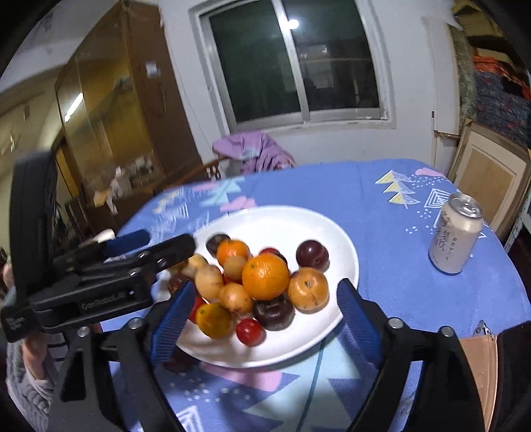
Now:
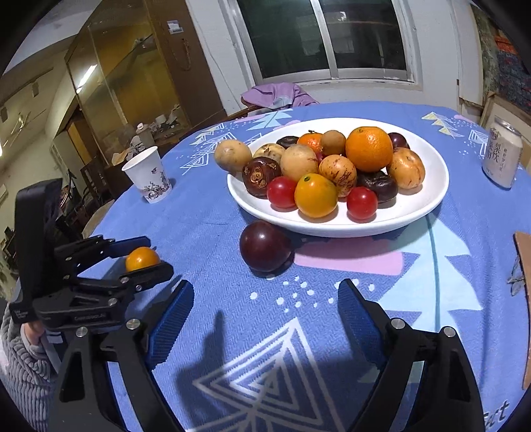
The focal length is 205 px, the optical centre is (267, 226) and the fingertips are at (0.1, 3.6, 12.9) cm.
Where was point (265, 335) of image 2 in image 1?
[176, 411]
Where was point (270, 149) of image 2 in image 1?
[189, 261]
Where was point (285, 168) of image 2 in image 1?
[197, 285]
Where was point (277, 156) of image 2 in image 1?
[193, 271]
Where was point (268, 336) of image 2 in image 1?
[178, 412]
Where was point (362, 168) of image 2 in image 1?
[257, 297]
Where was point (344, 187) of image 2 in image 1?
[240, 314]
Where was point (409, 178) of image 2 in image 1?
[304, 304]
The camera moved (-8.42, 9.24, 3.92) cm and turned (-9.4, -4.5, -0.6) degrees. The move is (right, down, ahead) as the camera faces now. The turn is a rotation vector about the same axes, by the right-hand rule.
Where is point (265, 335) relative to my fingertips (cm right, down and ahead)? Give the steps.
Match in image 1: (176, 411)
Lens distortion: too large to triangulate
Estimated depth ≈ 12.9 cm
Right of the camera ≈ -0.1 cm
Down from the camera ≈ 7.6 cm
From the fingertips = (right, down, depth) - fingertips = (-0.1, 7.6, 12.9) - (0.1, 3.6, 12.9) = (-0.2, 4.0, 0.0) cm
Between the fingers? no
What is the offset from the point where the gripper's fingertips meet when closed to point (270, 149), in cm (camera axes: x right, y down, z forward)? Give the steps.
Match in image 1: (189, 261)
Lens distortion: too large to triangulate
Estimated depth ≈ 23.0 cm
Right of the camera ≈ 0.4 cm
Down from the camera ≈ -9.1 cm
From the fingertips = (right, down, depth) - fingertips = (0.4, -9.1, 23.0) - (0.1, 3.6, 12.9) = (0.3, -12.7, 10.1) cm
Between the fingers? no
